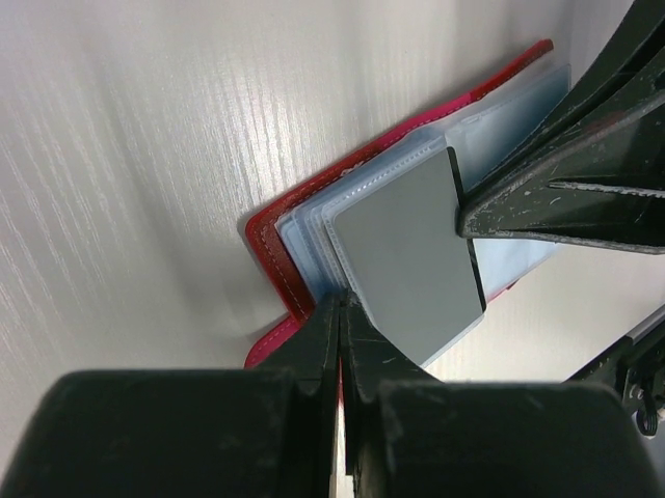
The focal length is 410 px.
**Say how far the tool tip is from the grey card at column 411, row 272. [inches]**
1.2 in

